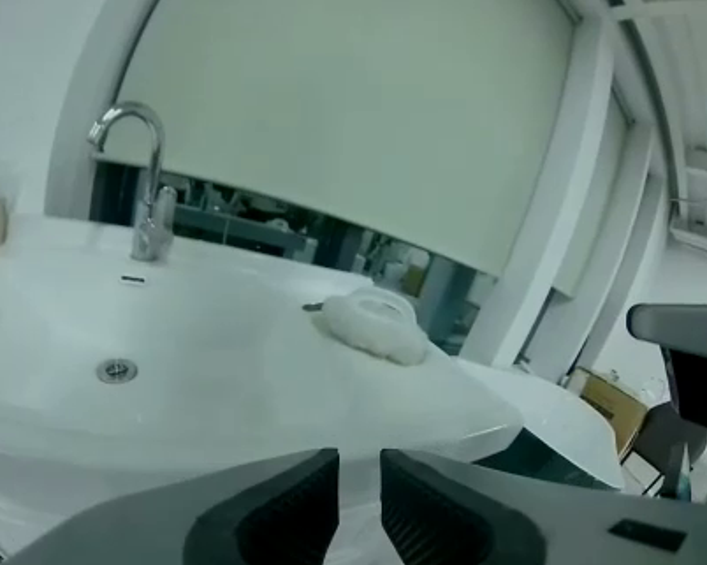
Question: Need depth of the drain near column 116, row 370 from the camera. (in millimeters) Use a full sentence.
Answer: The drain near column 116, row 370 is at a depth of 317 millimeters.

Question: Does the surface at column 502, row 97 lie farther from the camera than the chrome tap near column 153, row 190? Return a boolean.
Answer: True

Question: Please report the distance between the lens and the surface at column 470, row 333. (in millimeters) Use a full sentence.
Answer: The estimated depth of the surface at column 470, row 333 from the camera is 1261 millimeters.

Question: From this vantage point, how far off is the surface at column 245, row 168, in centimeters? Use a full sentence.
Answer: The camera is separated from the surface at column 245, row 168 by 66 centimeters.

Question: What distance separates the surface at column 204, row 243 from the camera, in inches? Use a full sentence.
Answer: The surface at column 204, row 243 is at a depth of 20 inches.

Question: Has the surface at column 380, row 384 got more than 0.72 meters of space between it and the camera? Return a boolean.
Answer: False

